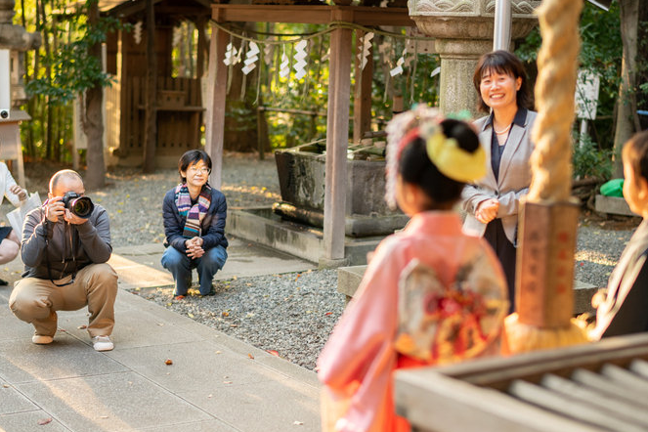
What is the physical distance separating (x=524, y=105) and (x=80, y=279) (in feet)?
9.94

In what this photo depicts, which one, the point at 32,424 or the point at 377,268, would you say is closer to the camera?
the point at 377,268

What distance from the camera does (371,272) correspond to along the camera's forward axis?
2.09 m

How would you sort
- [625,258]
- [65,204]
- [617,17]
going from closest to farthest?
[625,258] → [65,204] → [617,17]

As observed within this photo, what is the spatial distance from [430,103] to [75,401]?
36.4 feet

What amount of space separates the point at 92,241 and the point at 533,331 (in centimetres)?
363

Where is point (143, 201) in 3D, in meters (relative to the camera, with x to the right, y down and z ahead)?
(-2.65, -0.21, 11.71)

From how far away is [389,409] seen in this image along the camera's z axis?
2114mm

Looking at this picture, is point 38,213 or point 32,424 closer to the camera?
point 32,424

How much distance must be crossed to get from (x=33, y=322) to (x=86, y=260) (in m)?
0.52

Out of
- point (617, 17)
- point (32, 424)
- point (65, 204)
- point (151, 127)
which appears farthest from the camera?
point (151, 127)

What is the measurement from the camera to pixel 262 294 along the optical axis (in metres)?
6.84

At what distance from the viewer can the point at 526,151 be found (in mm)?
3670

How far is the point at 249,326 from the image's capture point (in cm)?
597

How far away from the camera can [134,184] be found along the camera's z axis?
1332 centimetres

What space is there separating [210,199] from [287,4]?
2.99 meters

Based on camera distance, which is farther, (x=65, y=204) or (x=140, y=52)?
(x=140, y=52)

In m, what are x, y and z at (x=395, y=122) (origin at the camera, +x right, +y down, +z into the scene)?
(0.20, -0.26, 2.22)

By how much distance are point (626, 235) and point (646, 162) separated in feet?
24.9

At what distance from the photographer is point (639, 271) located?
232 cm

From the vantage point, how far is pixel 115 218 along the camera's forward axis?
34.2ft

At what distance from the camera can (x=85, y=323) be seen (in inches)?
232

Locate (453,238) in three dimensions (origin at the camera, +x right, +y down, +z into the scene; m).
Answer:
(0.34, 0.06, 2.11)
